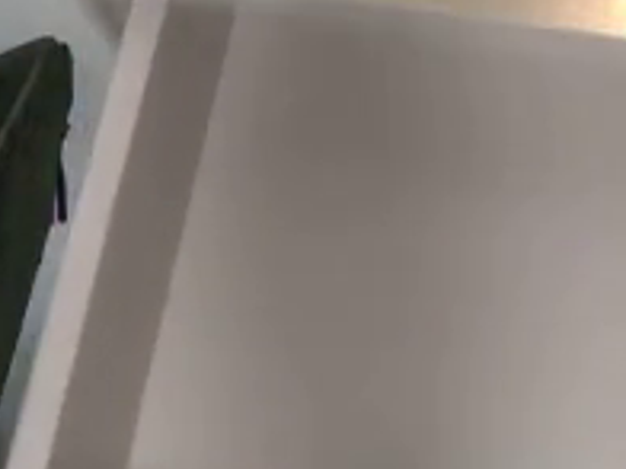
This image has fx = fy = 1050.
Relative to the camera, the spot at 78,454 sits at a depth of 21 inches.
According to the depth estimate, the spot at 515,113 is 26 inches from the camera.
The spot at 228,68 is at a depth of 26 inches.
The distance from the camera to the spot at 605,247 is 25 inches.
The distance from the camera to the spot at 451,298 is 25 inches.
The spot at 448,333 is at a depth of 25 inches.
